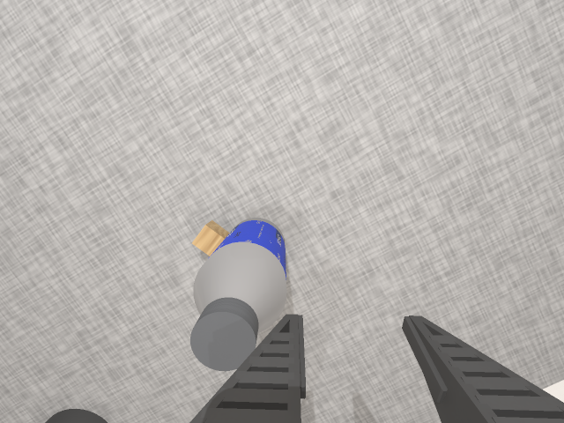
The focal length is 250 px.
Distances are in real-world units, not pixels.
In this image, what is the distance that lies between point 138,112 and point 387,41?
0.798ft

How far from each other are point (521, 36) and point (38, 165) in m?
0.477

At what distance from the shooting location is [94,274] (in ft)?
0.883

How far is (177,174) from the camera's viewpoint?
252 mm

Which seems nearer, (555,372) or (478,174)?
(478,174)

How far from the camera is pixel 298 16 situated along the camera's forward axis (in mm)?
229

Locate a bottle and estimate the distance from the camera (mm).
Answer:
(240,293), 132 mm

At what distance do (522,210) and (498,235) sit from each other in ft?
0.111

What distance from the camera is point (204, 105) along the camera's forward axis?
0.793 feet

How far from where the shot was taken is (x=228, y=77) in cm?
23.8

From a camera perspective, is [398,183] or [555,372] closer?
[398,183]

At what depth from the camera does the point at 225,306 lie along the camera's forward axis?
0.117m

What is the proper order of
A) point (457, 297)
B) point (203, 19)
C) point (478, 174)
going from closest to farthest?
point (203, 19)
point (478, 174)
point (457, 297)

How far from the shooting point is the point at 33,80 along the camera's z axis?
23.8 cm

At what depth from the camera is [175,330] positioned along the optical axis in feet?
0.917

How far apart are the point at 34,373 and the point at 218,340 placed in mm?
333

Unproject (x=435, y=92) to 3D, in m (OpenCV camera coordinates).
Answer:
(0.146, -0.113, 0.239)

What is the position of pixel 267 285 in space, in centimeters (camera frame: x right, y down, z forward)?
(-0.8, 4.3, 14.4)

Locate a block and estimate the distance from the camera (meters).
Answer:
(210, 237), 0.239 meters
